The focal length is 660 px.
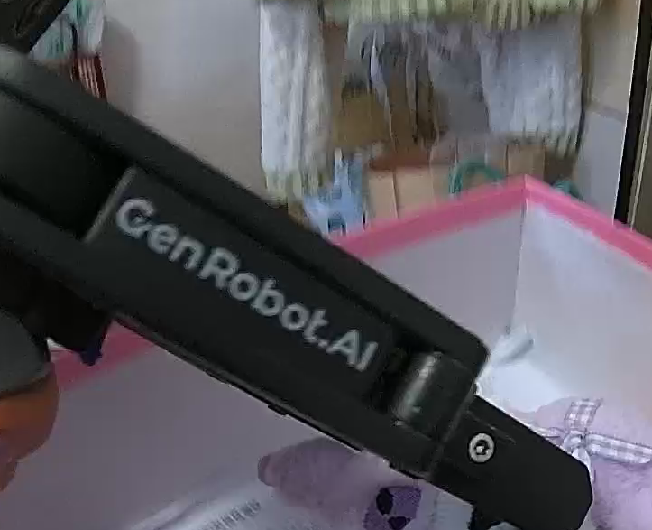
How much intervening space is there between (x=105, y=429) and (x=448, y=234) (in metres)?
0.17

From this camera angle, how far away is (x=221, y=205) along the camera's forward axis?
7.9cm

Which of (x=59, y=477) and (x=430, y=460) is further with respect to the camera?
(x=59, y=477)

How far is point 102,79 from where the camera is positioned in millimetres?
1373

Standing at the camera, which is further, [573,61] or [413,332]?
[573,61]

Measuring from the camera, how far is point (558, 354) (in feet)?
1.10

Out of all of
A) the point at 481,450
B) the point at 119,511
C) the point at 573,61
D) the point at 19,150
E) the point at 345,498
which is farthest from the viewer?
the point at 573,61

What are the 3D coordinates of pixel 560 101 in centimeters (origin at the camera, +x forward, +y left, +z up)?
(118.4, -41.9, 32.0)

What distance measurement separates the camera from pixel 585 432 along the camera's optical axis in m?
0.14

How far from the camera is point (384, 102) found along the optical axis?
1576 millimetres

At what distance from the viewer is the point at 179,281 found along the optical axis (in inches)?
3.09

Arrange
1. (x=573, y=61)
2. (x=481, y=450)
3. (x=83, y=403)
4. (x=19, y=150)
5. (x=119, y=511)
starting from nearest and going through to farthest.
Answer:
(x=19, y=150) < (x=481, y=450) < (x=83, y=403) < (x=119, y=511) < (x=573, y=61)

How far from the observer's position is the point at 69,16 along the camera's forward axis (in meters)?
1.27

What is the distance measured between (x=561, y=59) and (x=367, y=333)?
1.20 meters

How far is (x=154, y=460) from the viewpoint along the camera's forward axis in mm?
276

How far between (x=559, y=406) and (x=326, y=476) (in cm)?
5.9

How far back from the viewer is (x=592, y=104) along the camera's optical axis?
119.3 cm

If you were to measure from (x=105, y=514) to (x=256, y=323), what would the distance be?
23.4cm

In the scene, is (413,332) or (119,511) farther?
(119,511)

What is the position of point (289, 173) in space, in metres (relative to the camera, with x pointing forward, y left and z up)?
(1.117, 0.063, 0.152)

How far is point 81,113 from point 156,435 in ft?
0.72

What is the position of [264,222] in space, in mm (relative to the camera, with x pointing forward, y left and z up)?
(80, 7, 5)
